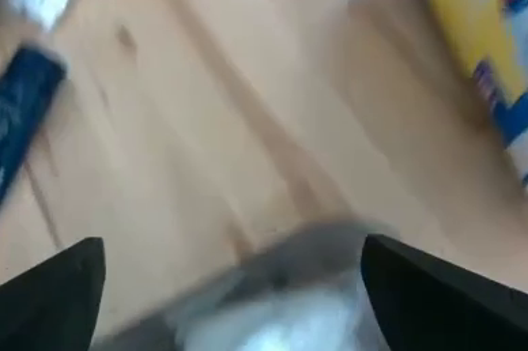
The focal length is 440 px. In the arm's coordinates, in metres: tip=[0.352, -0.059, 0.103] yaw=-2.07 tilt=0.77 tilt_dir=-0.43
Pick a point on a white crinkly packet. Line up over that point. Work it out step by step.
White crinkly packet: at (279, 350)
Spot straight below the gripper: (240, 303)
Error right in the image ≈ 0.013 m
Error up in the image ≈ -0.017 m
Image right, in the arm's axes = (cos(yaw), sin(yaw)) = (cos(-2.07), sin(-2.07)) = (-0.479, -0.878)
Image up, in the arm's axes = (-sin(yaw), cos(yaw)) = (0.878, -0.479)
Move = error right · image right + error up · image up = 0.013 · (-0.479, -0.878) + (-0.017) · (0.878, -0.479) = (-0.021, -0.003) m
Goal = tip + move = (0.352, -0.059) + (-0.021, -0.003) = (0.331, -0.062) m
Distance to move = √((-0.021)² + (-0.003)²) = 0.021 m
Lined up to begin with (within 0.02 m)? 0.021 ≥ 0.02, so no
